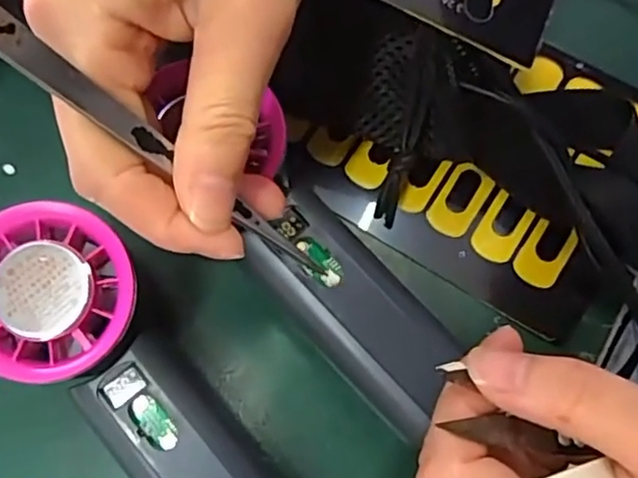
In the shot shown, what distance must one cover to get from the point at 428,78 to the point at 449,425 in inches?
4.95

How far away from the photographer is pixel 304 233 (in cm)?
21.8

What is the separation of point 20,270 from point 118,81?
82 mm

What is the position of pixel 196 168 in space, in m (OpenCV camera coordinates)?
(-0.031, -0.017, 0.160)

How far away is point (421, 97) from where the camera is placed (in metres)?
0.235

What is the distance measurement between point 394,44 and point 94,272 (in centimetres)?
13.2

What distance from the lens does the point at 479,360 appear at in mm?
169

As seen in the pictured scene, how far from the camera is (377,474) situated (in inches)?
9.22

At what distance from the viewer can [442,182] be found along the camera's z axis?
0.862 ft

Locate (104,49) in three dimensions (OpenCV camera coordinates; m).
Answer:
(-0.049, -0.043, 0.145)

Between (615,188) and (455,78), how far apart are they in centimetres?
7.8

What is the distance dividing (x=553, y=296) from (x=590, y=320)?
0.052 feet

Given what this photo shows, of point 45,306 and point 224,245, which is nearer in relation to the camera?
point 224,245

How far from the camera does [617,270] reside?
0.254 meters

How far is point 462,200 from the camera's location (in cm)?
26.9

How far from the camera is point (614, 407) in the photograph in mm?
155

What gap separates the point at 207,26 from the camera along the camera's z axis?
15.5cm

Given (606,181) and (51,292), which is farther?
(606,181)

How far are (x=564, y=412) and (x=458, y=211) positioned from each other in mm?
123

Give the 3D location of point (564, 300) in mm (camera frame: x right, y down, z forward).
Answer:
(94, 25, 251)

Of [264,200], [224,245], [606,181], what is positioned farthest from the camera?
[606,181]

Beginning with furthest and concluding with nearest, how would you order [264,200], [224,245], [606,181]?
[606,181] → [264,200] → [224,245]
